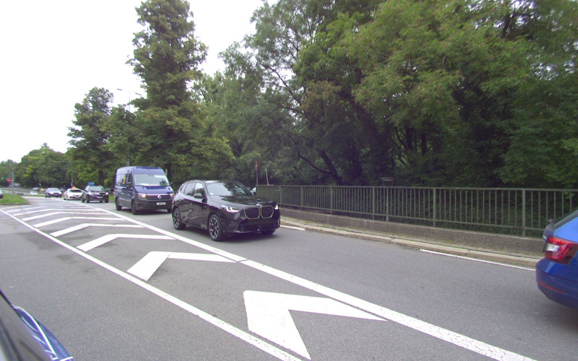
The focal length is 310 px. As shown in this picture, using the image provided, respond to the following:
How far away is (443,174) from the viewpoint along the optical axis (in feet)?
46.6

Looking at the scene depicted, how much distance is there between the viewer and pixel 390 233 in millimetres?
8496

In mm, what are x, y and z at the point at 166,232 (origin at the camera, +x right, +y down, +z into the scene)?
(-3971, 1644, 10014)

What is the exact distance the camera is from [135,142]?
2778 cm

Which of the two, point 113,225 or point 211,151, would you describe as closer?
point 113,225

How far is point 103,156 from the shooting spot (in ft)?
151

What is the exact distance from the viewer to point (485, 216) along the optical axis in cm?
1239

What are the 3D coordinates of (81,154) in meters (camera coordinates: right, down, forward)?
(-31.21, -3.78, 46.17)

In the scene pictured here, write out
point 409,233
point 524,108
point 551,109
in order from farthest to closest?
point 524,108 → point 551,109 → point 409,233

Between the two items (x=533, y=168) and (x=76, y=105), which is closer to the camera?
(x=533, y=168)

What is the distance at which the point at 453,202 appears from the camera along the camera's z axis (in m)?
13.6

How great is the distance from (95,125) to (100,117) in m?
1.46

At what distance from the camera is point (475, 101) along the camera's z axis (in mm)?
10967

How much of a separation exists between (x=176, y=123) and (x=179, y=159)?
3.27m

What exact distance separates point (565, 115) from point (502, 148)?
1.94 m

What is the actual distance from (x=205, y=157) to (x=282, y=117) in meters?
13.2

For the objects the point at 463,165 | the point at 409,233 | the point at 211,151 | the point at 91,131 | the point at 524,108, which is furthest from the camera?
the point at 91,131

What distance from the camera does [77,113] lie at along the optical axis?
151 ft

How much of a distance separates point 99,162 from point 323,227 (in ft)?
151

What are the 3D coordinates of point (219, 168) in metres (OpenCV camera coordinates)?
(-15.52, -2.60, 69.09)

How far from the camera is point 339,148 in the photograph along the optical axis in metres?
18.6

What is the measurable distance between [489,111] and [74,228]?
15626mm

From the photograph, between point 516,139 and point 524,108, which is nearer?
point 516,139
